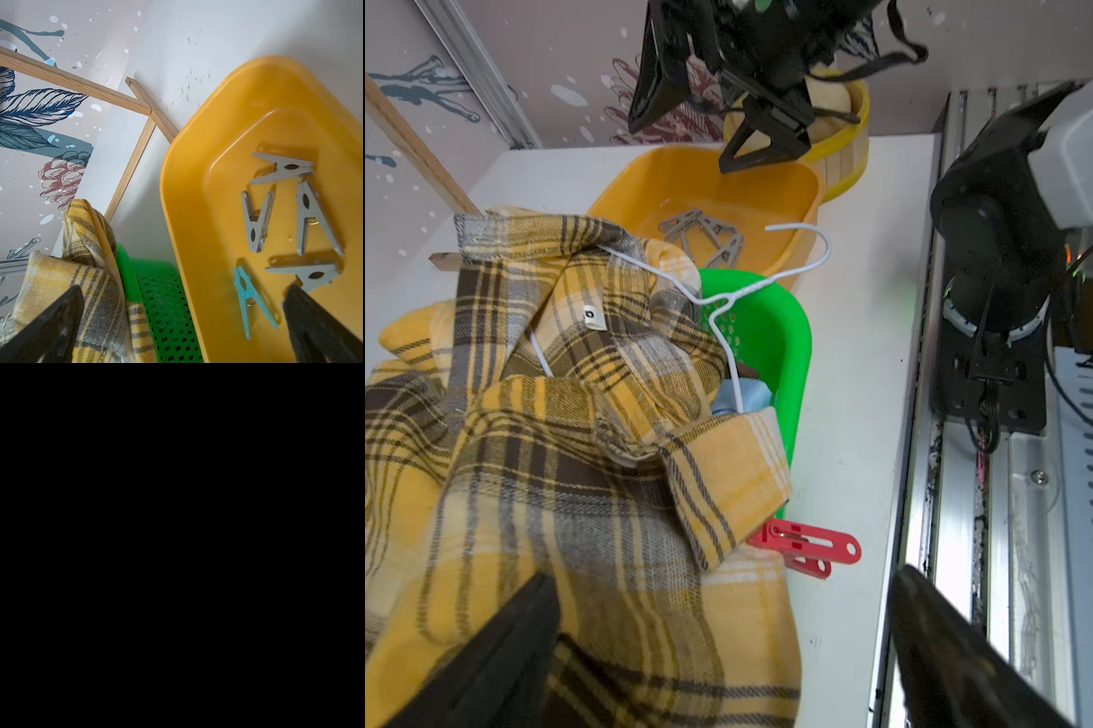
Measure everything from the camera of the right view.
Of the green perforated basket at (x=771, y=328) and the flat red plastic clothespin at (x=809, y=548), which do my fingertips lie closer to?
The flat red plastic clothespin — that one's closer.
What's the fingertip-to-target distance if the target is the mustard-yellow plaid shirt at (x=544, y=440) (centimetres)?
That's about 10.9 cm.
